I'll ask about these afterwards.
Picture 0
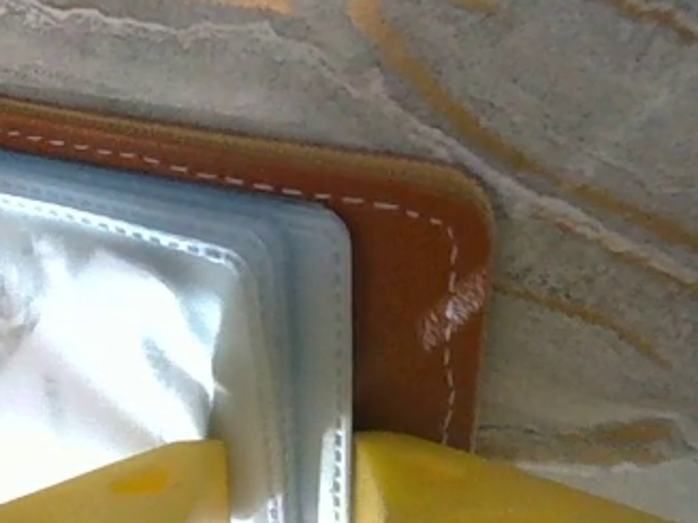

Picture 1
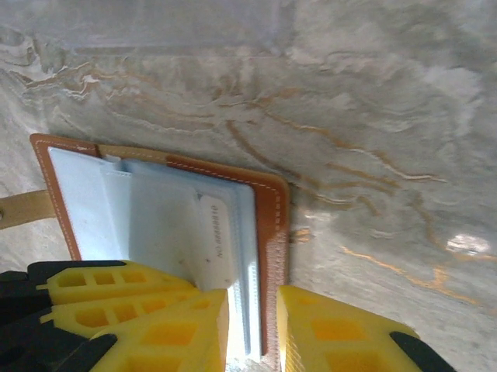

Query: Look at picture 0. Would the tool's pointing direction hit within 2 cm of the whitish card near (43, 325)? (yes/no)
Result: No.
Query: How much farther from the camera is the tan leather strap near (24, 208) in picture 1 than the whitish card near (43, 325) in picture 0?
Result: 9.9 cm.
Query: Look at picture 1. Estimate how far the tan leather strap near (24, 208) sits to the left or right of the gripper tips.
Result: Left 14.6 cm.
